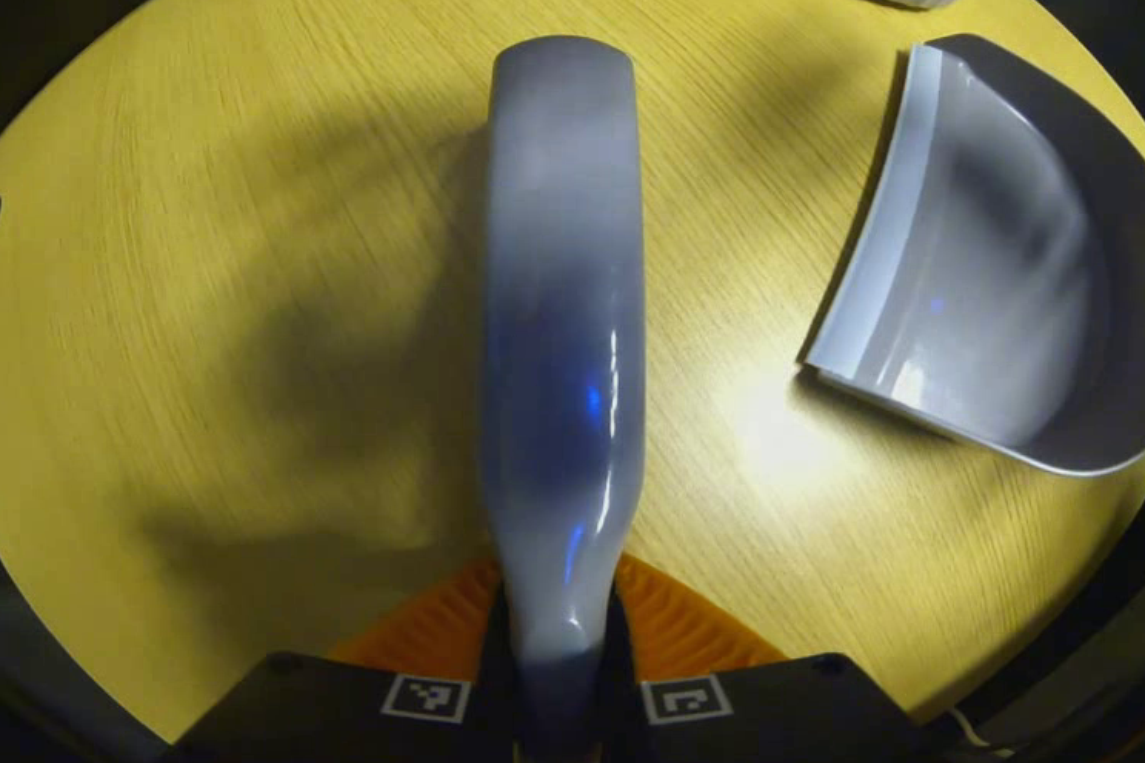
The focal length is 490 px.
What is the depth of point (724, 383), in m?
0.12
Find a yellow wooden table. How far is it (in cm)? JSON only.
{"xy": [225, 277], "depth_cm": 12.1}
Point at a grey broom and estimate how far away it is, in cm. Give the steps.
Pixel: (562, 294)
Opposite edges: (479, 455), (643, 458)
Apparent span = √((643 − 479)² + (458 − 455)²) = 164 px
Physical span ≈ 3.3 cm
Distance = focal length × physical span / apparent span = 490 × 3.3 / 164 = 9.9 cm
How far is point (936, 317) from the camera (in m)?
0.13
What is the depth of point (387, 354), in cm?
12.1
